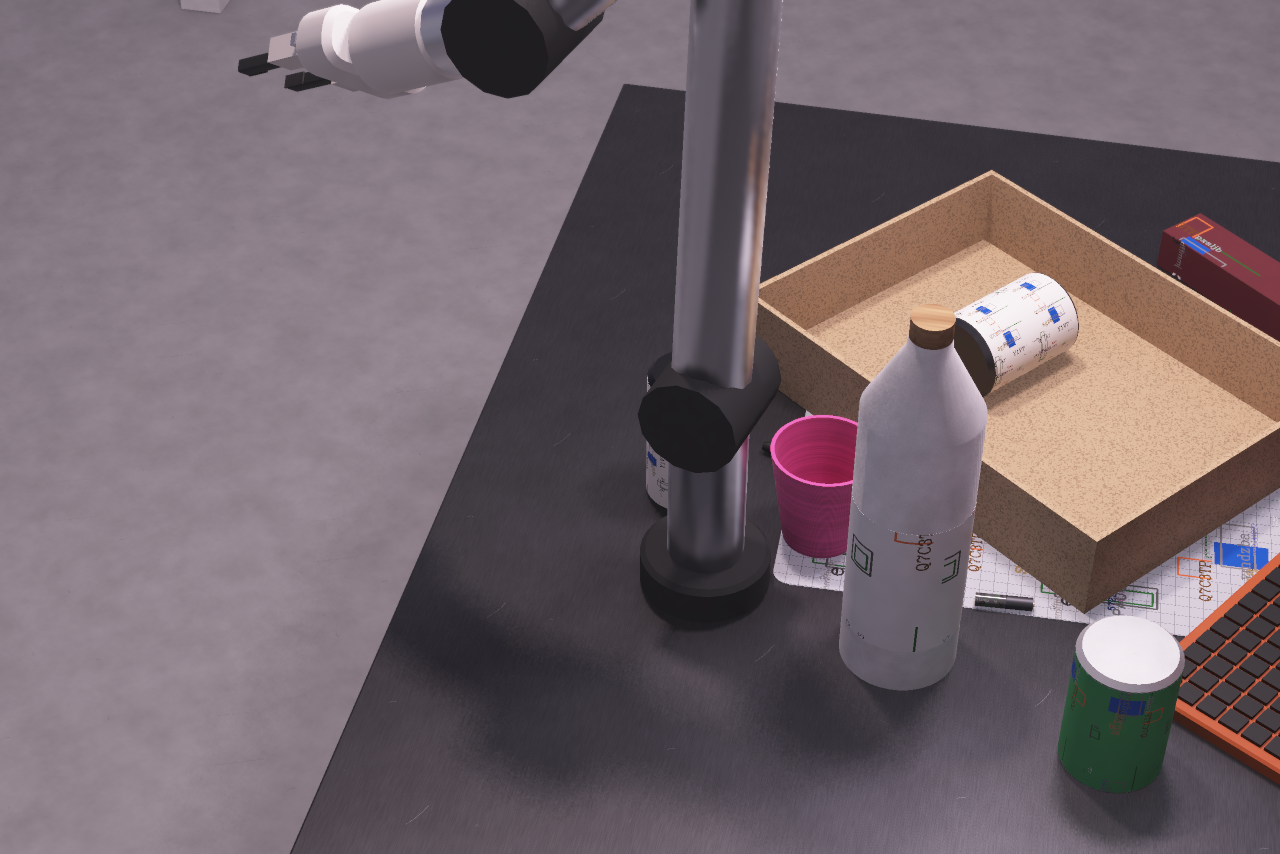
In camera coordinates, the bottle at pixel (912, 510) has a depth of 1.6 m.
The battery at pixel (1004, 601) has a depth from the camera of 1.7 m.
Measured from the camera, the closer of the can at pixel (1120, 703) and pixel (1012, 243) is the can at pixel (1120, 703).
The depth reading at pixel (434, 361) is 3.3 m.
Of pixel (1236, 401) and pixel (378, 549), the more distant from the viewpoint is pixel (378, 549).
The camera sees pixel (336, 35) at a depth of 1.5 m.
